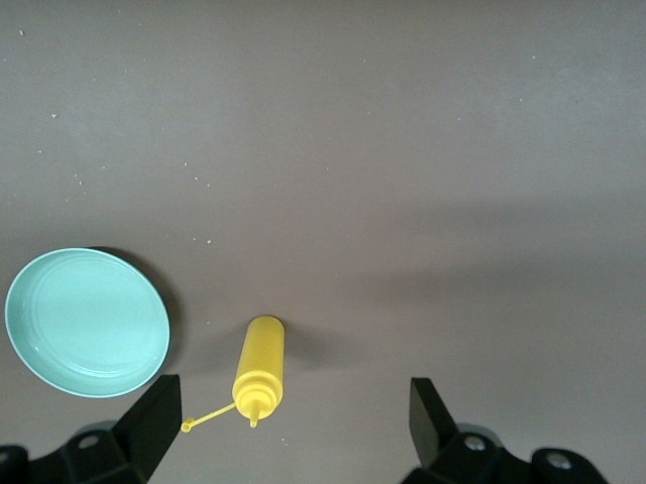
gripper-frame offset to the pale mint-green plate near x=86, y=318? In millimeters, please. left by 292; down by 74; forward by 329
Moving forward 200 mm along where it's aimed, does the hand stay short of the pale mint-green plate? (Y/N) Y
